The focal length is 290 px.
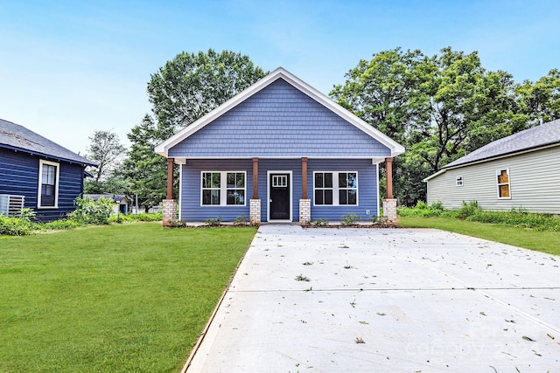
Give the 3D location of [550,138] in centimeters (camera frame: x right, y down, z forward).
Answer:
(1110, -197, 1190)

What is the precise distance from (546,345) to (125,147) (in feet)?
170

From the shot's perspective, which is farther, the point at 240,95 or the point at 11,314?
the point at 240,95

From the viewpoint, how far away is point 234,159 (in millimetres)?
12688

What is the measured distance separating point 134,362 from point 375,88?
2663cm

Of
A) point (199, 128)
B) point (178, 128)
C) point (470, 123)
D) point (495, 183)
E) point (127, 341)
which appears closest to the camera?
point (127, 341)

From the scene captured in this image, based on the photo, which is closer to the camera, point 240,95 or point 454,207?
point 240,95

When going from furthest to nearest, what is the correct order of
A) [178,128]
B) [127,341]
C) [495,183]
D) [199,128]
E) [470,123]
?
1. [178,128]
2. [470,123]
3. [495,183]
4. [199,128]
5. [127,341]

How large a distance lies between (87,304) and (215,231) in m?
6.50

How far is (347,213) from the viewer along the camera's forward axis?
12.7 m

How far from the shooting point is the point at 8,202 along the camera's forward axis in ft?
32.8

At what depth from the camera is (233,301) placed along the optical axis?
319 centimetres

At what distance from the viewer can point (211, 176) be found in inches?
501

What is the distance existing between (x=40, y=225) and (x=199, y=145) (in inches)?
241

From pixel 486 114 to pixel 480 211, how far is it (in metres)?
12.1

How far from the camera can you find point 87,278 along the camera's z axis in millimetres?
3951

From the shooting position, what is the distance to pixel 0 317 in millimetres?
2646

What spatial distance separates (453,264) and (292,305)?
11.3 ft

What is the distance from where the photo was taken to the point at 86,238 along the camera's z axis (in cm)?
802

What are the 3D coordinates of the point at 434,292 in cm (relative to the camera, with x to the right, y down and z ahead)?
(188, 129, 353)

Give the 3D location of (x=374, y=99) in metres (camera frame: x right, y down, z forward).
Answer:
(8.40, -7.74, 25.69)

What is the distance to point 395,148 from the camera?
11.4 m

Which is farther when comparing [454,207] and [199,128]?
[454,207]
